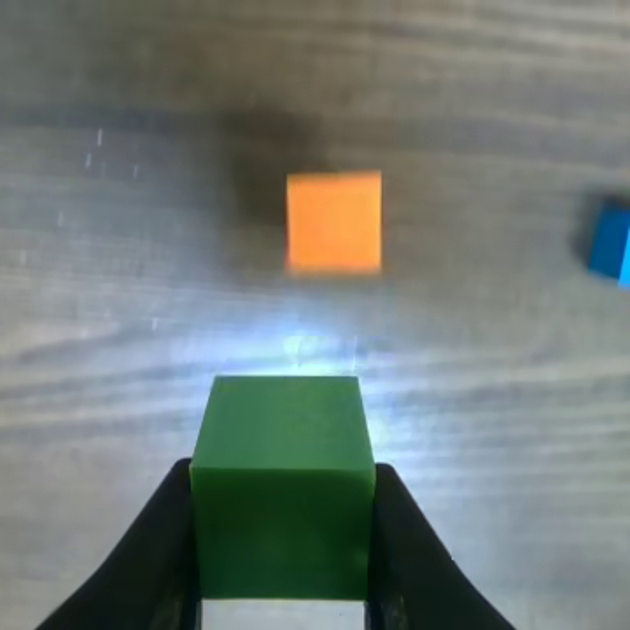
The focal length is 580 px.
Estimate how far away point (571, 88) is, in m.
0.220
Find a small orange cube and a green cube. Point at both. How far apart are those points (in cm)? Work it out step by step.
Small orange cube: at (331, 198), depth ≈ 18.1 cm
Green cube: at (280, 466), depth ≈ 8.0 cm
Difference across the image ≈ 6.1 cm
Depth difference = 18.1 − 8.0 = 10.1 cm
Total distance = √(difference across the image² + depth difference²) = √(6.1² + 10.1²) = 11.8 cm
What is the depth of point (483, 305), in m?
0.240
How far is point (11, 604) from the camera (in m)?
0.286
